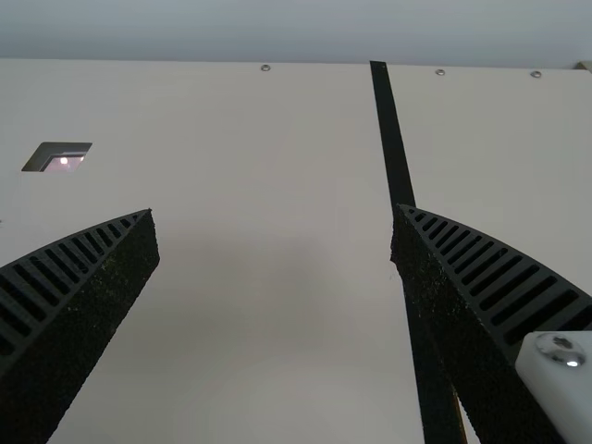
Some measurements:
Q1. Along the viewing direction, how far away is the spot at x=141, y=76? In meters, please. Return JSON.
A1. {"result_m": 0.53}

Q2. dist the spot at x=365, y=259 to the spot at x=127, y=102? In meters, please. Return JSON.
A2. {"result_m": 0.38}

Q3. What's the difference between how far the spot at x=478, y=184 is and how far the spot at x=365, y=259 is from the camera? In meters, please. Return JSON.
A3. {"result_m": 0.06}

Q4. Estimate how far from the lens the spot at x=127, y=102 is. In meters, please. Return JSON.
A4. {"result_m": 0.49}

